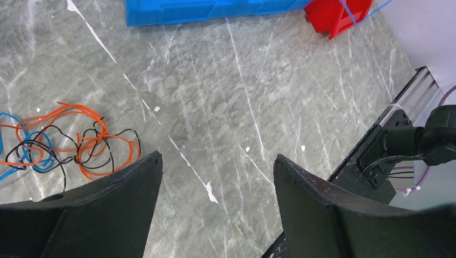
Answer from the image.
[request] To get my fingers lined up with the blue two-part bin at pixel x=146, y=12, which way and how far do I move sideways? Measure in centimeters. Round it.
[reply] 9 centimeters to the left
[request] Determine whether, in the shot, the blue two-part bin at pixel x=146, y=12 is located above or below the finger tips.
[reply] Above
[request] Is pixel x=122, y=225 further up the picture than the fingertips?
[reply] Nope
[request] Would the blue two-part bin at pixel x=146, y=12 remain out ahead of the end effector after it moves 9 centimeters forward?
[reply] Yep
